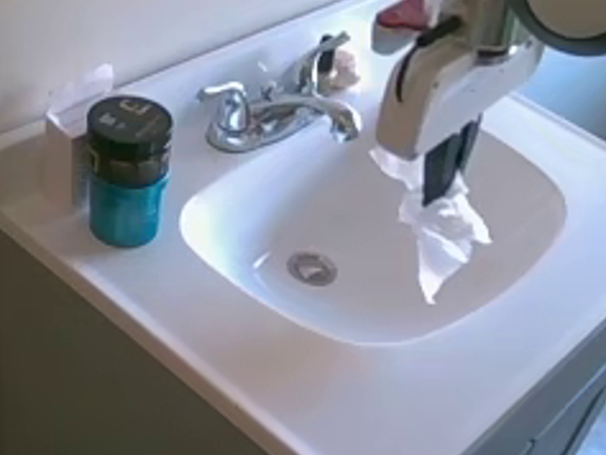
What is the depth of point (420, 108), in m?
0.72
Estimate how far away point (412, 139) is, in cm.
73.8
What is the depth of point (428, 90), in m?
0.72
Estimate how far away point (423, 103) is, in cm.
72.2
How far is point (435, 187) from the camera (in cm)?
85.7
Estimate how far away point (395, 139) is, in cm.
74.5
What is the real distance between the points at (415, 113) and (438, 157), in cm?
11.3
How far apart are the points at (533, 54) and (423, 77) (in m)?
0.17
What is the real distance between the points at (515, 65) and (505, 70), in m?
0.02
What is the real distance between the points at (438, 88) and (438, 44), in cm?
3.1
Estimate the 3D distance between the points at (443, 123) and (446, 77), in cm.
4.6
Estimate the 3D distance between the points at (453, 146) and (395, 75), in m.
0.12
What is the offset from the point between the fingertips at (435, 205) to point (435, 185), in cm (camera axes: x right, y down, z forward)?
-0.5, -1.5, -2.6
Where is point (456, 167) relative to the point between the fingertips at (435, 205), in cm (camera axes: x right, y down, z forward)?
1.0, -2.9, -3.6
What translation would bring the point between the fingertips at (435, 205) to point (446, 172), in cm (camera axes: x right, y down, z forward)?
0.0, -2.4, -4.5
